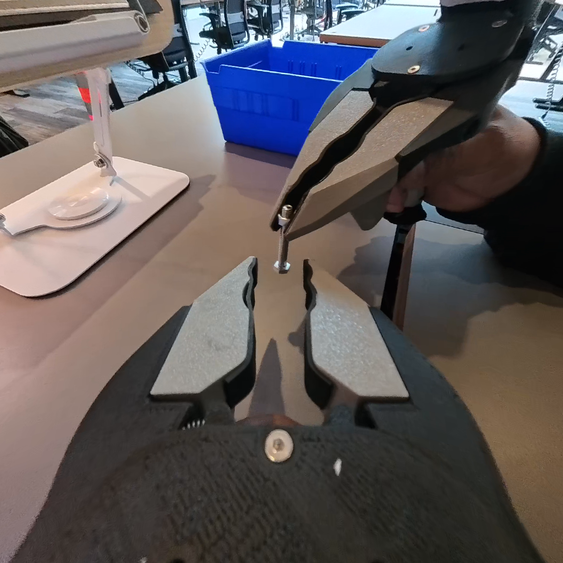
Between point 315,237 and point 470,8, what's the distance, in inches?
Approx. 7.1 in
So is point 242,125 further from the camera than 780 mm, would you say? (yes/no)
No
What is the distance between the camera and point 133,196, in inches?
Approx. 11.8 in
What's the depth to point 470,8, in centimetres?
Approx. 13.0 cm
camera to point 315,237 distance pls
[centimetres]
Approx. 26.4 cm
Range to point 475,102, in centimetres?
Approx. 10.9 cm
